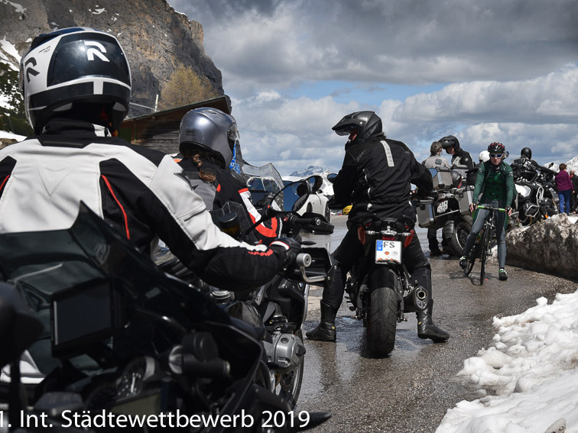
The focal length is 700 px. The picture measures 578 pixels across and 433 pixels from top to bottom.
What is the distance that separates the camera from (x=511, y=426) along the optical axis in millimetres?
3286

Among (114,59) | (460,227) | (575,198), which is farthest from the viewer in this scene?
(575,198)

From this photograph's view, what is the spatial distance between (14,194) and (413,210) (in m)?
4.69

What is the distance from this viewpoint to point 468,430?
3.49m

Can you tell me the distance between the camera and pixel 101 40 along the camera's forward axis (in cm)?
237

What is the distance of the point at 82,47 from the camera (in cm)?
232

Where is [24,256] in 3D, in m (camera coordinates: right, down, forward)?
(-0.65, 0.10, 1.71)

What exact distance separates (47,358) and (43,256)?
0.31 m

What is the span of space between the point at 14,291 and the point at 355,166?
4.91 m

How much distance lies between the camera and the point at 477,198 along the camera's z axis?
10.0 m

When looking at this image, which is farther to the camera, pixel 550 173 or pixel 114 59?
pixel 550 173

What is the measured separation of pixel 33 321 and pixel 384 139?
5.14 meters

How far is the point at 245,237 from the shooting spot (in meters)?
3.00

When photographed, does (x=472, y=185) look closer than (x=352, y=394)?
No

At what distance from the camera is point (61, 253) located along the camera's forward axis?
1.71m

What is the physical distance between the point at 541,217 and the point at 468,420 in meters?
11.5

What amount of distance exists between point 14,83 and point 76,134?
81800 millimetres

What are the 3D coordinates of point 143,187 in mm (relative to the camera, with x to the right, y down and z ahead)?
(-424, -84, 2033)

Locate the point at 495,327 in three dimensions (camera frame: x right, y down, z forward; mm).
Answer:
(1886, 1015, 6430)

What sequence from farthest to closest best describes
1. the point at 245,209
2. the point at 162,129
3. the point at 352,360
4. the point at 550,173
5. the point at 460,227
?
the point at 162,129, the point at 550,173, the point at 460,227, the point at 352,360, the point at 245,209

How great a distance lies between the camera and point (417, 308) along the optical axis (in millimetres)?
5949

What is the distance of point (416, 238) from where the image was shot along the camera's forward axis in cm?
612

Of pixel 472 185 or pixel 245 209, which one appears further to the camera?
pixel 472 185
